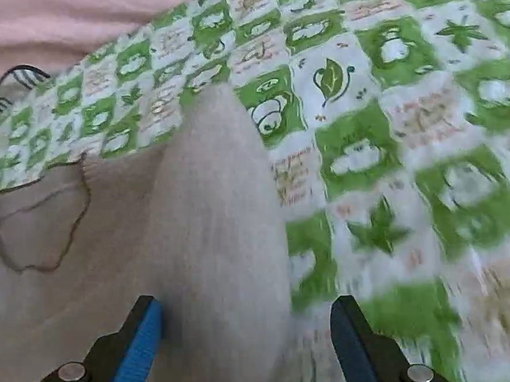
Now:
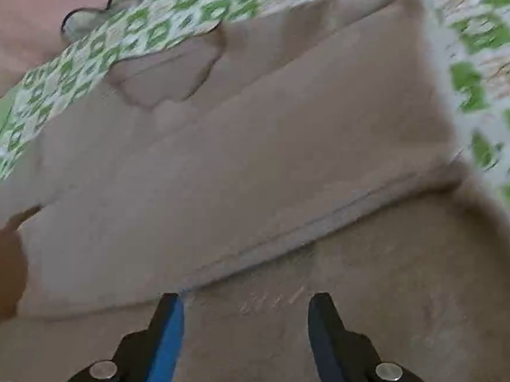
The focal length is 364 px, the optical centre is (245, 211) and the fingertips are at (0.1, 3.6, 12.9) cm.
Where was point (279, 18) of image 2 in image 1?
[157, 149]
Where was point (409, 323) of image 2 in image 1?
out of view
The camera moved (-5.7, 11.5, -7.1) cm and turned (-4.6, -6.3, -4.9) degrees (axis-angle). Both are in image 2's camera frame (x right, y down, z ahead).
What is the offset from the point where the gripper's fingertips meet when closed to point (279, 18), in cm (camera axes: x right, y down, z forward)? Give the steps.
In image 1: (157, 149)
Lens distortion: too large to triangulate
Depth ≈ 29.3 cm
Right of the camera ≈ 3.1 cm
Down from the camera ≈ -17.3 cm
From the fingertips = (right, down, depth) - fingertips = (3.1, -17.3, 29.3) - (0.1, 3.6, 12.9) = (3.0, -20.9, 16.4) cm
If I closed now, would that point be between the fingertips? no
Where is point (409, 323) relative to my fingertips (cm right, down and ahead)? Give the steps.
In image 1: out of view, so can't triangulate
Depth ≈ 12.7 cm
Right of the camera ≈ 6.4 cm
Down from the camera ≈ 4.4 cm
From the fingertips = (right, down, depth) - fingertips = (6.4, 4.4, 12.7) - (0.1, 3.6, 12.9) = (6.3, 0.8, -0.2) cm
If I closed now, would that point be between the fingertips? no
